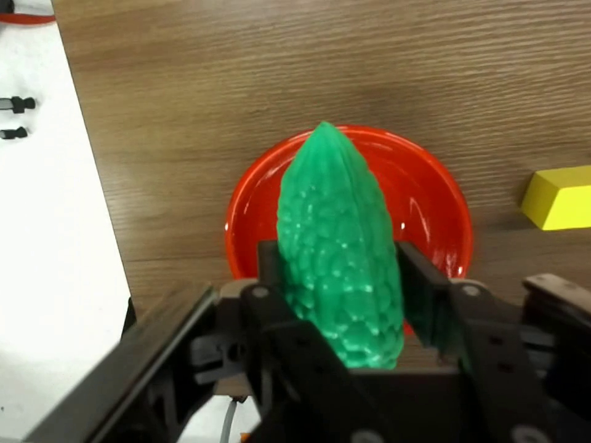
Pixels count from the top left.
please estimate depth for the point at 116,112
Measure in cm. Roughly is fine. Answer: ~34 centimeters
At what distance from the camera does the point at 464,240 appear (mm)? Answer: ~281 millimeters
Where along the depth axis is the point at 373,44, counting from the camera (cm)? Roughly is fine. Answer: ~31 centimeters
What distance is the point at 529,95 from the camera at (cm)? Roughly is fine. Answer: ~31 centimeters
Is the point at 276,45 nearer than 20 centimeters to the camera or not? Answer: No
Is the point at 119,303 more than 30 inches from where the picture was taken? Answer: Yes
